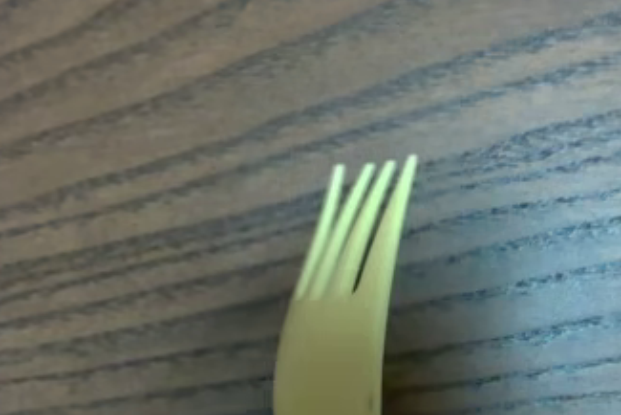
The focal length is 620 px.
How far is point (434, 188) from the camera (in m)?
0.106
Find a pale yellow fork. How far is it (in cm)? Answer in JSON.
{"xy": [331, 343], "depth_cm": 10.3}
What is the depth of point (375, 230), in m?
0.106
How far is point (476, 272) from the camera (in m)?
0.103
